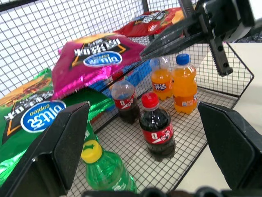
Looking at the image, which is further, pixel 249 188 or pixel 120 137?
pixel 120 137

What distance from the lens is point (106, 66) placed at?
200mm

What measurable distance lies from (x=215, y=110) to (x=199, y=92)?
416 millimetres

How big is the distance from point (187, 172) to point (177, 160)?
3.0 cm

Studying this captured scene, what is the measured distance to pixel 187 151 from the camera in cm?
34.8

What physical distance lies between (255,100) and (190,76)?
0.188m

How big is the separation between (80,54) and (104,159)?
0.526 ft

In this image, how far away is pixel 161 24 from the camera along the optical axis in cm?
32.4

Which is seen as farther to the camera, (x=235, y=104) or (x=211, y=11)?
(x=235, y=104)

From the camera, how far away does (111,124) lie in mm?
471

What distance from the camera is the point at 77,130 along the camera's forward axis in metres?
0.081

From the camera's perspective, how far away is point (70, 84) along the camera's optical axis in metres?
0.192

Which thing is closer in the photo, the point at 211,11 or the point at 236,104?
the point at 211,11

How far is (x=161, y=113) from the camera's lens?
11.50 inches

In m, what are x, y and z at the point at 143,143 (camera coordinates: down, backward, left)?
(0.109, -0.392, -0.029)

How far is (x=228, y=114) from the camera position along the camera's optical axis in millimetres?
76

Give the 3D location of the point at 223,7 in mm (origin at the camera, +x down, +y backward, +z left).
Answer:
(-88, -153, -89)
